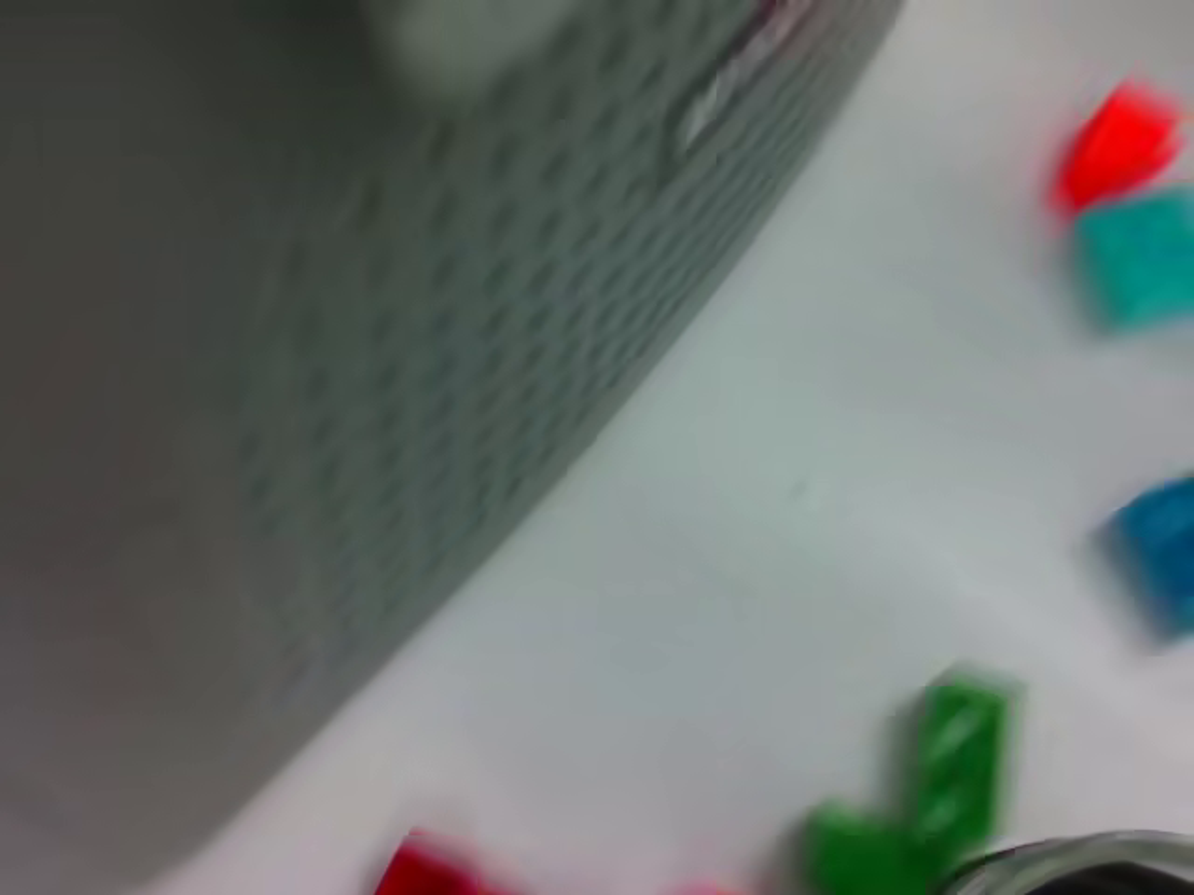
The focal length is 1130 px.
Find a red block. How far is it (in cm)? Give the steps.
Pixel: (1129, 140)
Edge pixels: (1086, 127), (1149, 179)
Size in the image = √((1149 - 1086)² + (179 - 127)²) = 82 px
Actual size ≈ 2.2 cm
Depth = focal length · actual size / size in the image = 1130 · 2.2 / 82 = 30.3 cm
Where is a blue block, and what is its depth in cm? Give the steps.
Pixel: (1133, 241)
Edge pixels: (1129, 200), (1156, 320)
Size in the image = √((1156 - 1129)² + (320 - 200)²) = 123 px
Actual size ≈ 3.3 cm
Depth = focal length · actual size / size in the image = 1130 · 3.3 / 123 = 30.3 cm
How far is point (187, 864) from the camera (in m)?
0.22
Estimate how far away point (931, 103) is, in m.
0.32
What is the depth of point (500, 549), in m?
0.25
